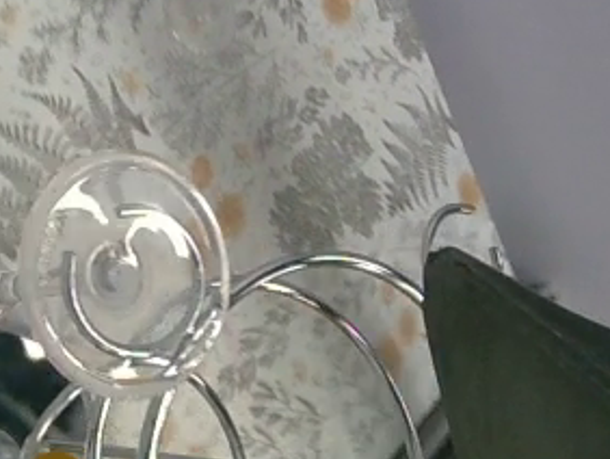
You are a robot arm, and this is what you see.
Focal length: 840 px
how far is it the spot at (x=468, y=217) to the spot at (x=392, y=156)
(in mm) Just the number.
126
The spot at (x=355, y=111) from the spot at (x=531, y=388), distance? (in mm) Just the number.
638
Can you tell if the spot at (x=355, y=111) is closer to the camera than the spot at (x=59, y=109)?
no
